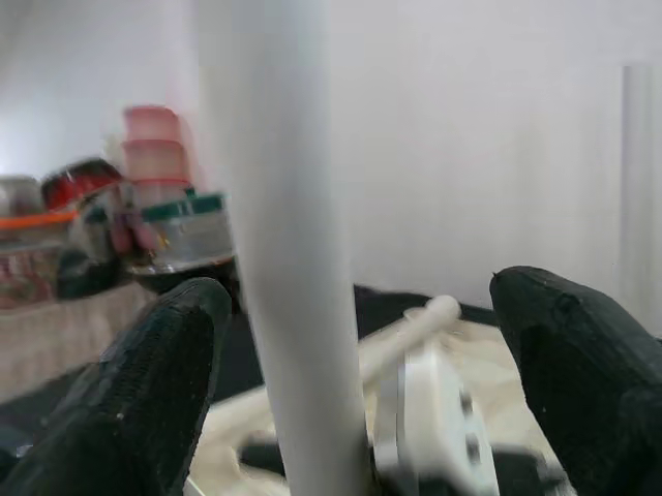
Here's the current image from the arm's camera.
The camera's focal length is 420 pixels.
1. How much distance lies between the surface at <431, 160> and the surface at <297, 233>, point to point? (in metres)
0.799 m
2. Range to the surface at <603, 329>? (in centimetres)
6.5 cm
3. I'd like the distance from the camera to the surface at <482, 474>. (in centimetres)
13.9 cm
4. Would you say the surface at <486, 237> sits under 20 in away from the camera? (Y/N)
N
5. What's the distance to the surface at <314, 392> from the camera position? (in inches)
4.4 in
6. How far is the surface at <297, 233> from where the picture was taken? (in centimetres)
9.8 cm
